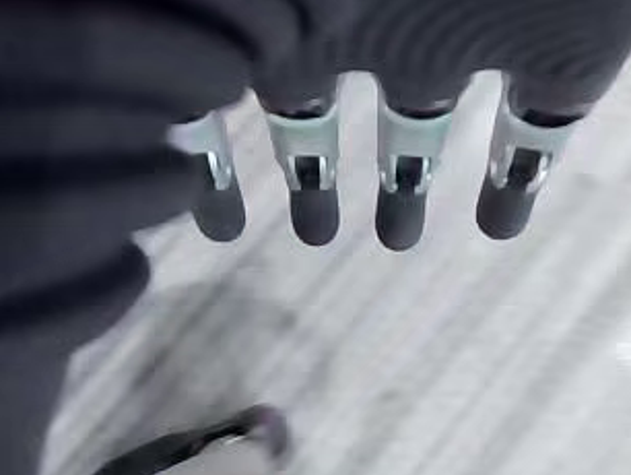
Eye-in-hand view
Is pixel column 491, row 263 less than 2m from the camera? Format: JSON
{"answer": true}
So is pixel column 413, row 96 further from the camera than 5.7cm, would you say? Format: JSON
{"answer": true}
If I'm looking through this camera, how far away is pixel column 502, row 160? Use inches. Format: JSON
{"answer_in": 6.7}
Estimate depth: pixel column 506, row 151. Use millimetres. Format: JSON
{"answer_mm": 166}
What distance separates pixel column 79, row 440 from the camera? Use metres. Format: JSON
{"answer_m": 0.586}
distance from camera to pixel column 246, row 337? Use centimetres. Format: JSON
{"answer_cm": 61.6}
